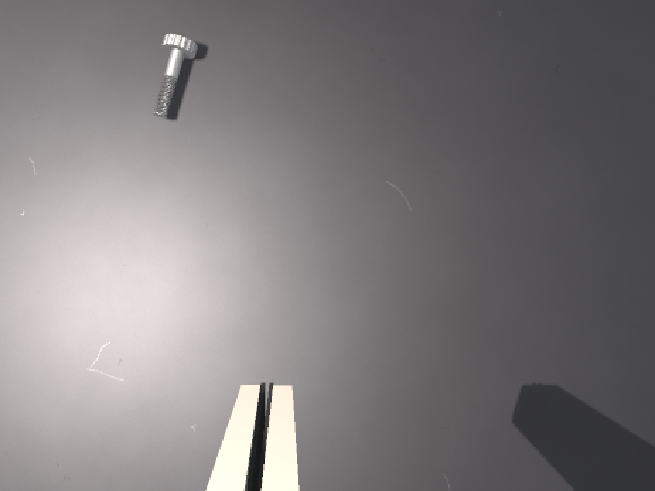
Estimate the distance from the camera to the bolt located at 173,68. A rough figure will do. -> 10 in
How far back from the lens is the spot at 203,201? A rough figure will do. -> 11 in
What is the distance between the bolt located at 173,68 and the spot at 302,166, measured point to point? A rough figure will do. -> 3 in
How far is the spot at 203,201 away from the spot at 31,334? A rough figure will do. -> 4 in
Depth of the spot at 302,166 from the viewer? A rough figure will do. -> 11 in
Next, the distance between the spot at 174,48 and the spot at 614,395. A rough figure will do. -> 9 in
